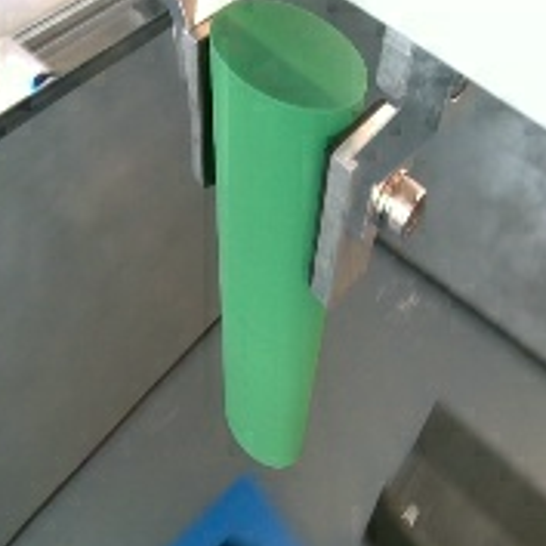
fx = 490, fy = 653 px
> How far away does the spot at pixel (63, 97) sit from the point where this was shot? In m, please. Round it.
Roughly 0.42 meters from the viewpoint.
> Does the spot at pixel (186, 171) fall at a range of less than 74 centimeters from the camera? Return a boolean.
true
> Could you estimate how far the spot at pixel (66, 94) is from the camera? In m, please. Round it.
Maybe 0.42 meters.
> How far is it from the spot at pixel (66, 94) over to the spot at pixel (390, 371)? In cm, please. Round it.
Roughly 36 centimeters in a straight line.
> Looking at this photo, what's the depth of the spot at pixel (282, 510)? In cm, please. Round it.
Close to 40 centimeters.
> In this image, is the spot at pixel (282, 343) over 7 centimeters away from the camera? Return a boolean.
true
